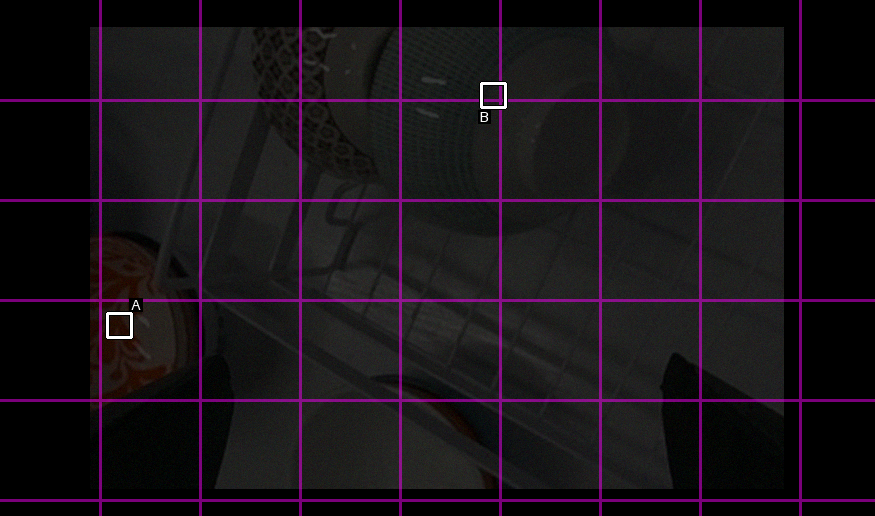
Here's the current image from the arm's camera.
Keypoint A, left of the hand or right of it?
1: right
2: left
2
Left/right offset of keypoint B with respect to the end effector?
Right 0.5in.
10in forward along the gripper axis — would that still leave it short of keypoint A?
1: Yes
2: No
2
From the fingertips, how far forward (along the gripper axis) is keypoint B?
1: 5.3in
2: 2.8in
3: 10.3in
1
